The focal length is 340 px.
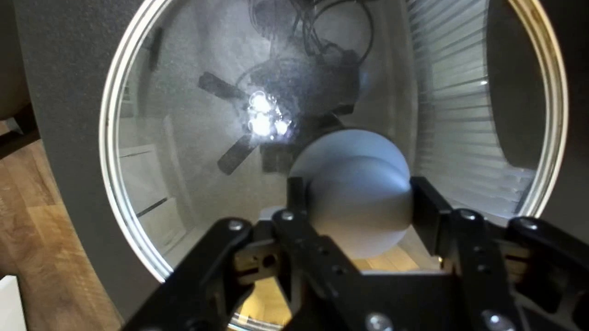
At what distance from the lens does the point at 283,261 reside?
0.391 ft

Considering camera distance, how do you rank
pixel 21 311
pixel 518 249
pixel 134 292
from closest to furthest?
pixel 518 249 < pixel 134 292 < pixel 21 311

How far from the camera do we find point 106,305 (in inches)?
53.03

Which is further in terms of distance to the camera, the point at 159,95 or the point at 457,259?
the point at 159,95

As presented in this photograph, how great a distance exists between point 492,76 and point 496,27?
28 millimetres

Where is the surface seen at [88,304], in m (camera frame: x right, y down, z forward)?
(-0.830, 0.553, 1.352)

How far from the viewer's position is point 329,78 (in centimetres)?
21.9

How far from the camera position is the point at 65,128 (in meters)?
0.221

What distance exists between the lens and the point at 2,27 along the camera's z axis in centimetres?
42.6

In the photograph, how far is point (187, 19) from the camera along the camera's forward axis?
0.644ft

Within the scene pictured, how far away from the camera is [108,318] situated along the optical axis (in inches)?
54.15

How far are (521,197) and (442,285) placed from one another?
169mm

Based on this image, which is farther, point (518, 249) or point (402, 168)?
point (402, 168)

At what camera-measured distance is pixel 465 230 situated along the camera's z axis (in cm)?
11.5

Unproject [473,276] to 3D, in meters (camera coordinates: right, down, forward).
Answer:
(0.046, 0.028, 0.087)

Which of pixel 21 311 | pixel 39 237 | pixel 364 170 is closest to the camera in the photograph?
pixel 364 170

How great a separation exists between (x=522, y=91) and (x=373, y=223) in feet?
0.427

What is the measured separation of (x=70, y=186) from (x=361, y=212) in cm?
20.8

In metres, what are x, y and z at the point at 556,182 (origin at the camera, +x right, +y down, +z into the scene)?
(0.167, 0.010, 0.217)

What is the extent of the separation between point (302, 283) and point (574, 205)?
8.78 inches

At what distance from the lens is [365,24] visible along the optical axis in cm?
19.6

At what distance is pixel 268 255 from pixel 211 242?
2.1 centimetres

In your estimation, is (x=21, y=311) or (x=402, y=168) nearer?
(x=402, y=168)
